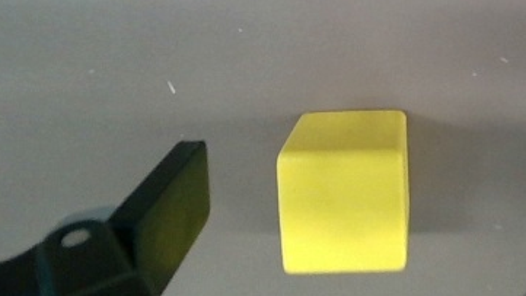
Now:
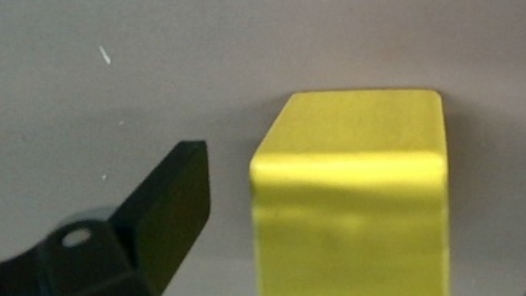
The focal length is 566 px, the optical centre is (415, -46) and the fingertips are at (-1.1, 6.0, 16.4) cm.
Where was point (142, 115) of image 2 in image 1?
[173, 132]
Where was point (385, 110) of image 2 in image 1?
[366, 124]
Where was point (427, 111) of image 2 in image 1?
[395, 125]
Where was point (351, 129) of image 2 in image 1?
[344, 137]
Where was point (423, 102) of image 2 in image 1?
[392, 119]
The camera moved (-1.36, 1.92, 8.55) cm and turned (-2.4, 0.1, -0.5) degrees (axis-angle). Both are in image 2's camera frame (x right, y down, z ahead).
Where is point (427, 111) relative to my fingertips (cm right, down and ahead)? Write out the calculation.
Same point in image 1: (395, 125)
Lens distortion: small
Without the rotation = (395, 125) rotated by (2.4, -0.1, 0.5) degrees = (393, 99)
Shift in x = 393 - 427 = -34 px
Pixels from centre = 393 - 415 = -22 px
Depth = (focal length * move right - pixels from centre * move ahead) / shift = (566 * (-1.36) - (-22) * 8.55) / (-34) = (-769.76 - (-188.1)) / (-34) = -581.66 / (-34) = 17.1 cm
Right of the camera = (x - centre x) * depth / focal length = (427 - 415) * 17.1 / 566 = 0.4 cm
Down from the camera = (y - centre y) * depth / focal length = (111 - (-46)) * 17.1 / 566 = 4.7 cm
Offset = (right, down, depth) - fingertips = (0.4, 4.7, 17.1) - (-1.1, 6.0, 16.4) = (1.5, -1.3, 0.7) cm
Between the fingers? maybe
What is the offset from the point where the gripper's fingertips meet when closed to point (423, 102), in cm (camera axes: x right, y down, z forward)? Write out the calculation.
Same point in image 1: (392, 119)
Lens distortion: small
Without the rotation = (392, 119) rotated by (2.4, -0.1, 0.5) degrees = (390, 93)
Shift in x = 390 - 423 = -33 px
Pixels from centre = 390 - 415 = -25 px
Depth = (focal length * move right - pixels from centre * move ahead) / shift = (566 * (-1.36) - (-25) * 8.55) / (-33) = (-769.76 - (-213.75)) / (-33) = -556.01 / (-33) = 16.8 cm
Right of the camera = (x - centre x) * depth / focal length = (423 - 415) * 16.8 / 566 = 0.2 cm
Down from the camera = (y - centre y) * depth / focal length = (102 - (-46)) * 16.8 / 566 = 4.4 cm
Offset = (right, down, depth) - fingertips = (0.2, 4.4, 16.8) - (-1.1, 6.0, 16.4) = (1.3, -1.6, 0.4) cm
Between the fingers? maybe
